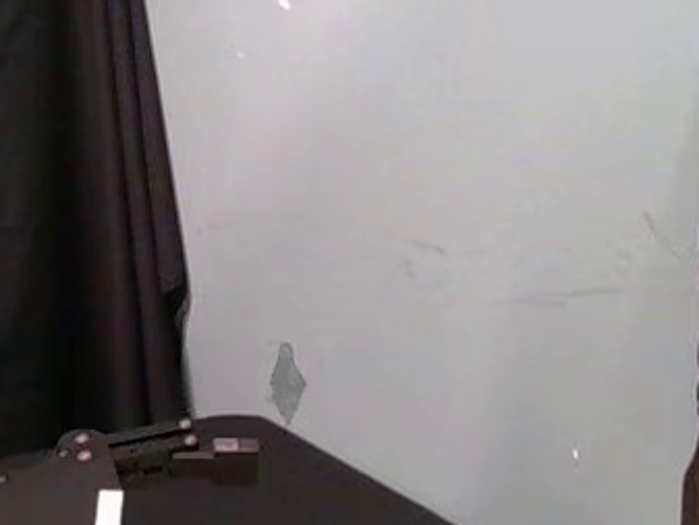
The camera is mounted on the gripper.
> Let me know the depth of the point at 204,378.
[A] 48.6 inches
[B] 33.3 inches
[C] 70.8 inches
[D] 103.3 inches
B
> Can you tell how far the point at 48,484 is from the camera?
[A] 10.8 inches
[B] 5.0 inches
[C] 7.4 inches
A
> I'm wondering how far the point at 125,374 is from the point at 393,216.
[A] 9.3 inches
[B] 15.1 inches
B
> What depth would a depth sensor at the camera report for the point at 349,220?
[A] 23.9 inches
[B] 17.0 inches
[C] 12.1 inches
A
